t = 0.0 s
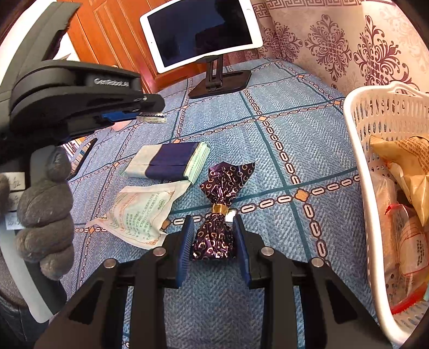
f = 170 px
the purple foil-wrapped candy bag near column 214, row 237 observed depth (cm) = 10
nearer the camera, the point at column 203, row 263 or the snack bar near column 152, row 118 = point at column 203, row 263
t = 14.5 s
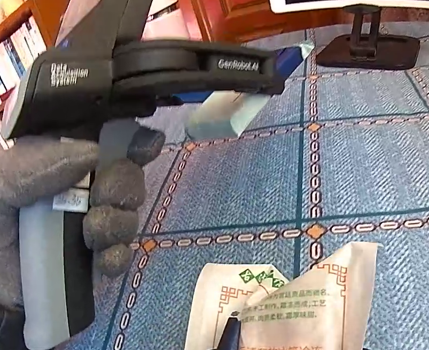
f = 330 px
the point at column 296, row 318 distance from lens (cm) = 9
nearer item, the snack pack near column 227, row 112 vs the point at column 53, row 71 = point at column 53, row 71
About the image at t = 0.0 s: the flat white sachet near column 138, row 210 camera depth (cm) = 15
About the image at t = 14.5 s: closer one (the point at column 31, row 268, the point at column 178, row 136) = point at column 31, row 268
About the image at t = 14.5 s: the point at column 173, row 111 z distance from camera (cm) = 44
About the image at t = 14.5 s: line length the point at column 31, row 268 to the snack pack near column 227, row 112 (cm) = 15
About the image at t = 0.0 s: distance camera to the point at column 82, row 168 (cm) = 32
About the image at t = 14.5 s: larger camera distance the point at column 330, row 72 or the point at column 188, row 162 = point at column 330, row 72
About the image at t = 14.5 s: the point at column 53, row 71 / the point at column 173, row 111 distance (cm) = 33
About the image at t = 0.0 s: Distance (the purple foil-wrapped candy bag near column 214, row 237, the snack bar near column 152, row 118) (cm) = 12
